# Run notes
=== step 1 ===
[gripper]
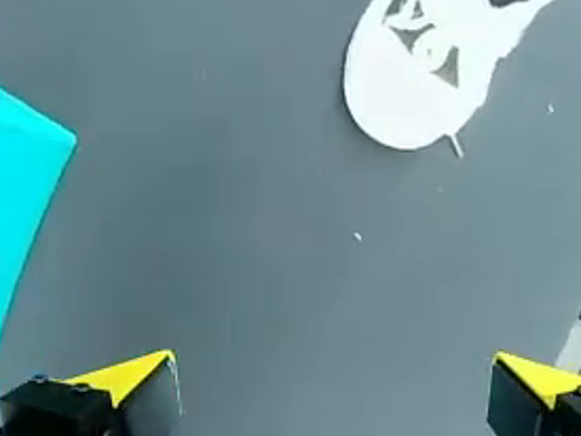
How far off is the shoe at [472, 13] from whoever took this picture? 233 millimetres
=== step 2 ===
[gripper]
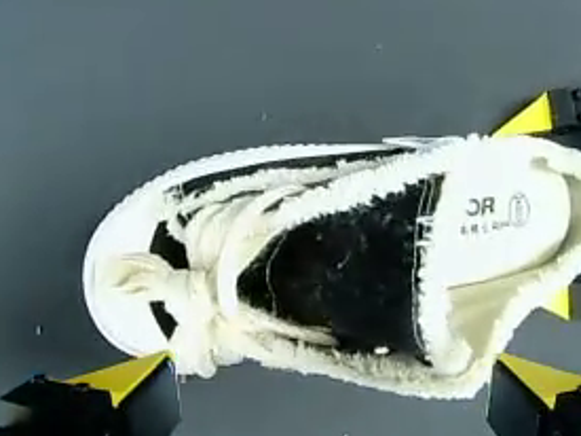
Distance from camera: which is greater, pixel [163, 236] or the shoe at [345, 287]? pixel [163, 236]
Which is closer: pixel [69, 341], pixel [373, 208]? pixel [373, 208]
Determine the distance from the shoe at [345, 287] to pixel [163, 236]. 82 millimetres
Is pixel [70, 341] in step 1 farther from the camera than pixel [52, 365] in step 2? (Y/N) Y
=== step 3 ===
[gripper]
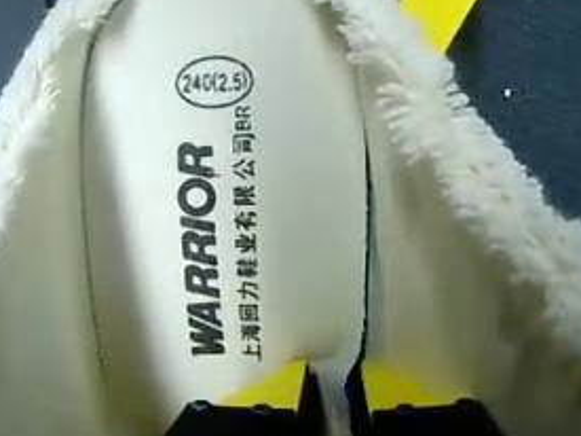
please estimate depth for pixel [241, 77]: 96 millimetres
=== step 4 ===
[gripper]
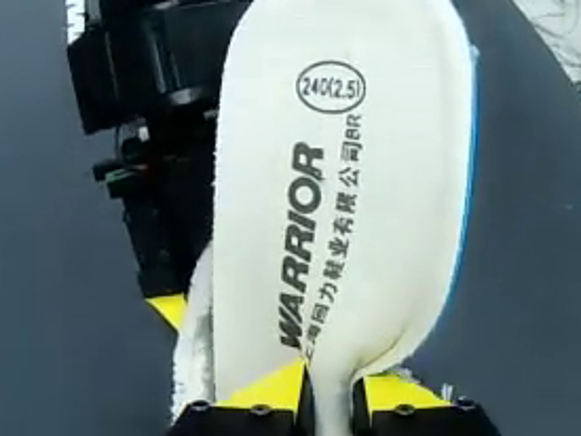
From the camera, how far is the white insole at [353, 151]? 93 millimetres
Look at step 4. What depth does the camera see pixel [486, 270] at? 221 millimetres
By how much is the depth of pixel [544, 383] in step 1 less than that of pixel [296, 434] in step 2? 160 millimetres
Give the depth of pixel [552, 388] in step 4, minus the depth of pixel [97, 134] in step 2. -46 millimetres
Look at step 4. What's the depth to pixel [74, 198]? 263 millimetres
